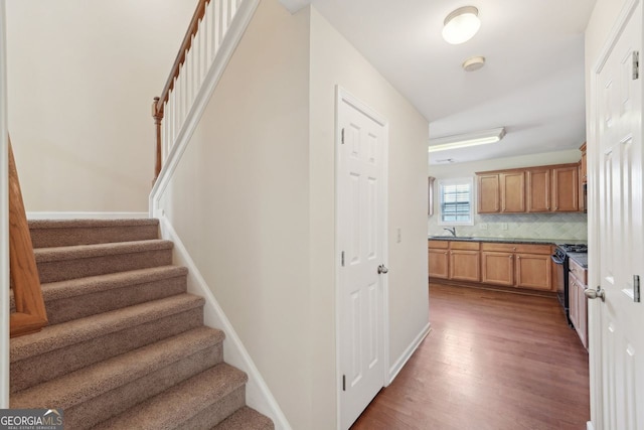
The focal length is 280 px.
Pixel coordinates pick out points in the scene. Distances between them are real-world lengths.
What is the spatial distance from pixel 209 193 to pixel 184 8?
315 cm

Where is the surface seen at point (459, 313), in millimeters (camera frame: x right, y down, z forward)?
(1931, 1386, 3895)

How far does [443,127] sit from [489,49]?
1757 millimetres

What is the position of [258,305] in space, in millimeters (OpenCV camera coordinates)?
(-391, 555, 1697)

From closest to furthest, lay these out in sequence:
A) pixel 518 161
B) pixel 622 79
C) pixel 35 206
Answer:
pixel 622 79, pixel 35 206, pixel 518 161

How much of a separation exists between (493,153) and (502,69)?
10.8 ft

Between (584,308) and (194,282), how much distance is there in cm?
363

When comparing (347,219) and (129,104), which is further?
(129,104)

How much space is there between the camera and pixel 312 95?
1.48m

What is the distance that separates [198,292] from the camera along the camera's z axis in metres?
2.06

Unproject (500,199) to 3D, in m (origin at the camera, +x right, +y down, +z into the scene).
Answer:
(3.37, -0.28, 5.23)

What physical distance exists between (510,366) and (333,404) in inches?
75.1

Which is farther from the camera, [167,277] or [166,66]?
[166,66]

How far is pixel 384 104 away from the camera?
2.30 metres

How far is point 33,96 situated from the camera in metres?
2.65

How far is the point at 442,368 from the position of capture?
2.51 meters

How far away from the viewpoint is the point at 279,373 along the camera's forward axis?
1.60 meters

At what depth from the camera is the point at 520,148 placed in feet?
15.5

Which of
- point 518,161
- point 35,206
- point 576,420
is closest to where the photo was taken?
point 576,420

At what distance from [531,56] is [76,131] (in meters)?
4.19

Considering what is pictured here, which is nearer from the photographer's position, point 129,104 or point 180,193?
point 180,193

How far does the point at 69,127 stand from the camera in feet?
9.30

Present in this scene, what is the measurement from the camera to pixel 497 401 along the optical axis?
6.74 ft
